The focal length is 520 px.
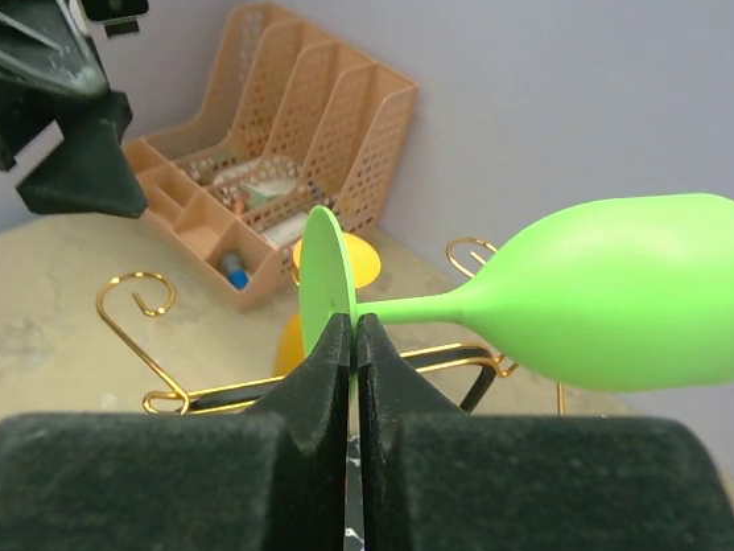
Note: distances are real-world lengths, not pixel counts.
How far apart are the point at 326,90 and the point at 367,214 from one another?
0.22 m

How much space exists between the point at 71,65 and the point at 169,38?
0.70 m

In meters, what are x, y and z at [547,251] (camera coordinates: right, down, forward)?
(0.064, -0.008, 0.184)

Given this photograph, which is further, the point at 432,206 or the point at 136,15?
the point at 432,206

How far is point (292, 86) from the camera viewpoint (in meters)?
0.80

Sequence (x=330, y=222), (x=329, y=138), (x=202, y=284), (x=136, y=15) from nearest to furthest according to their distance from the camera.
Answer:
(x=330, y=222), (x=136, y=15), (x=202, y=284), (x=329, y=138)

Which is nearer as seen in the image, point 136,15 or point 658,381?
point 658,381

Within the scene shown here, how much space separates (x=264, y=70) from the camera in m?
0.84

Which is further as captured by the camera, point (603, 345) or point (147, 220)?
point (147, 220)

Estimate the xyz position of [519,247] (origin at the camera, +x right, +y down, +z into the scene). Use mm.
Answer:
(56, -10, 192)

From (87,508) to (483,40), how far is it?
73.9 cm

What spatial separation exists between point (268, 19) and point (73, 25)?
0.71m

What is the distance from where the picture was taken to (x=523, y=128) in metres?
0.69

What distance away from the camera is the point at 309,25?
82.3 centimetres

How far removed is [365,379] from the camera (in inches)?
3.89

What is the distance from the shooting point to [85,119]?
315 mm

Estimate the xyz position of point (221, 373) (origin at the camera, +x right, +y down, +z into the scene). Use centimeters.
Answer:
(-18.7, 12.5, 66.3)

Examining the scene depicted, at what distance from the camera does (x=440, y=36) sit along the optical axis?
0.71 meters

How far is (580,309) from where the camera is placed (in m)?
0.17

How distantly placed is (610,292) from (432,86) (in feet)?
2.11

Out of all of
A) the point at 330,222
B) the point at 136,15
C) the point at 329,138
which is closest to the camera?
the point at 330,222

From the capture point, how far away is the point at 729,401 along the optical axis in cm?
68.3

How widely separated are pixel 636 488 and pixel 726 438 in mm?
849
